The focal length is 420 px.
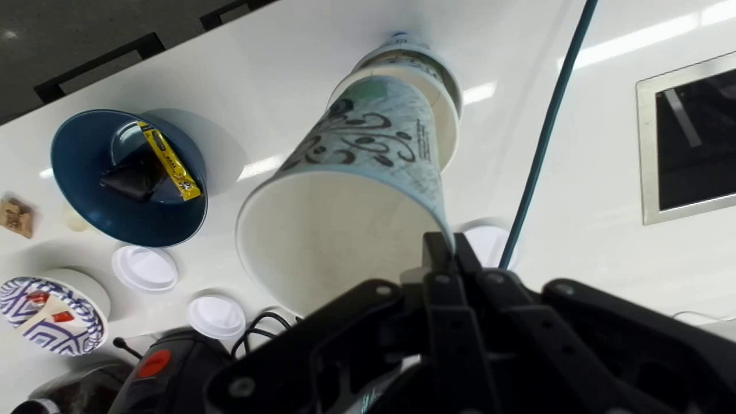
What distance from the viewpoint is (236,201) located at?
55.8 cm

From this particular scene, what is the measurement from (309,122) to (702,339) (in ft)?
1.46

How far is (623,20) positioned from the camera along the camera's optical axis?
1.373 feet

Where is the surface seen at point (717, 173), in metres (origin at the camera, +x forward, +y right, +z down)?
(0.490, 0.403, -0.043)

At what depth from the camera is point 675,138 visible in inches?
18.68

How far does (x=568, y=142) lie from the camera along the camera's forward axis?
486mm

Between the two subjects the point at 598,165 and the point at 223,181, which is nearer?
the point at 598,165

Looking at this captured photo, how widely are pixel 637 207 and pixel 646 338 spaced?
497 mm

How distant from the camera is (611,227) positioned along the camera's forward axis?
53.9cm

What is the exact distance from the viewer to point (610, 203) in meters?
0.52

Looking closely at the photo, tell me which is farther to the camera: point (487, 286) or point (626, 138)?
point (626, 138)

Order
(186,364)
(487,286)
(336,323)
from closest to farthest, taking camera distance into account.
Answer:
(336,323)
(487,286)
(186,364)

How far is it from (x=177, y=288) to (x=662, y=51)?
68.9 cm

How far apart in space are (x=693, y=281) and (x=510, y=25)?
0.43 meters

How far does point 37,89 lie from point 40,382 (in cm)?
54.9

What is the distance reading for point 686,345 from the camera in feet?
0.32

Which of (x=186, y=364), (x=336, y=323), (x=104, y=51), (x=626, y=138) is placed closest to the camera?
(x=336, y=323)

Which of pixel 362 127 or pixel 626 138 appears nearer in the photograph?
pixel 362 127

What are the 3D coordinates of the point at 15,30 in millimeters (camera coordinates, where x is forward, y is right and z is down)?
(1361, -1145, -578)

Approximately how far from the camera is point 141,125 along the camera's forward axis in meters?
0.50

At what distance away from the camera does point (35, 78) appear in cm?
144.1

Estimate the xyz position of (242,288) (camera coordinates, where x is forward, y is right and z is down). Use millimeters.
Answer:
(636, -192, 119)

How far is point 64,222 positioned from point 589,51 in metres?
0.70
